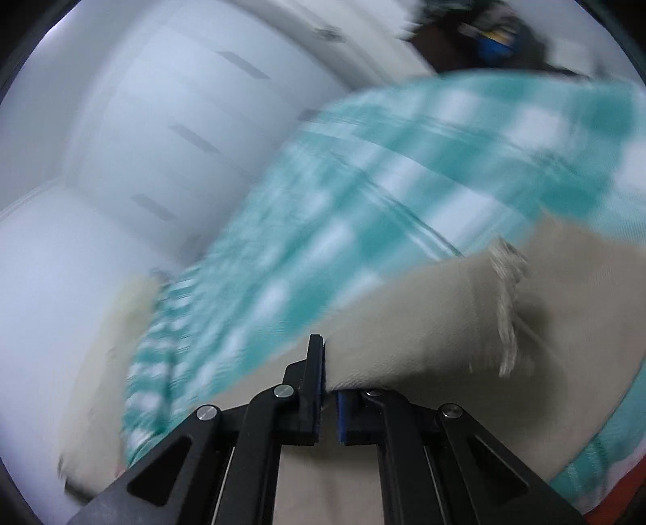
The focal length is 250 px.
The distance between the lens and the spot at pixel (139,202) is 6.1 ft.
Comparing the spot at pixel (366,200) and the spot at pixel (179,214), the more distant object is the spot at pixel (179,214).
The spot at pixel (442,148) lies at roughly 0.9 ft from the camera.
